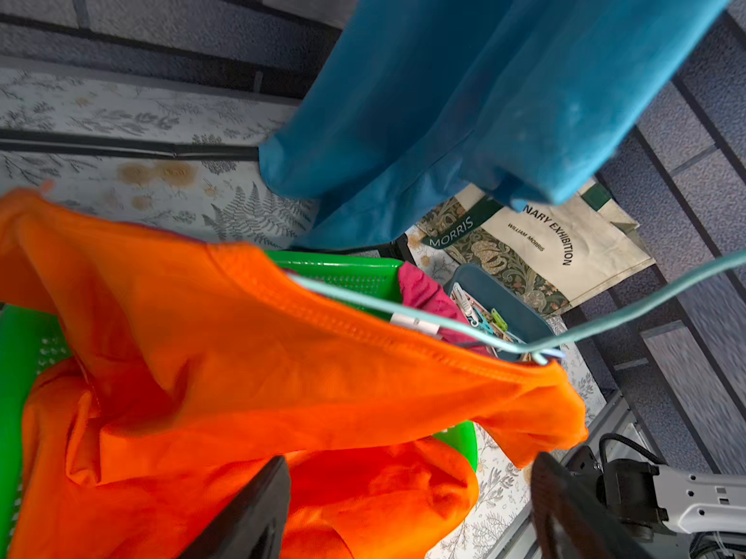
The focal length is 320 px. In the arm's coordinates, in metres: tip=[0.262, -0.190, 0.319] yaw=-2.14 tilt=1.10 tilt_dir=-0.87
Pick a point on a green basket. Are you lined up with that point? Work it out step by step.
Green basket: at (30, 345)
Where the gripper would land if lowered vertically: (249, 487)
Gap right in the picture: about -0.167 m
Gap up in the picture: about 0.074 m
Picture right, in the arm's axes = (cos(yaw), sin(yaw)) = (cos(-2.14), sin(-2.14)) = (-0.539, -0.842)
Picture up, in the arm's axes = (-sin(yaw), cos(yaw)) = (0.842, -0.539)
Move = gap right * picture right + gap up * picture up = -0.167 * (-0.539, -0.842) + 0.074 * (0.842, -0.539) = (0.152, 0.101) m
New position = tip + move = (0.262, -0.190) + (0.152, 0.101) = (0.414, -0.089) m
Distance to move = sqrt(0.152^2 + 0.101^2) = 0.182 m
Lined up (within 0.02 m)? 0.182 >= 0.02, so no
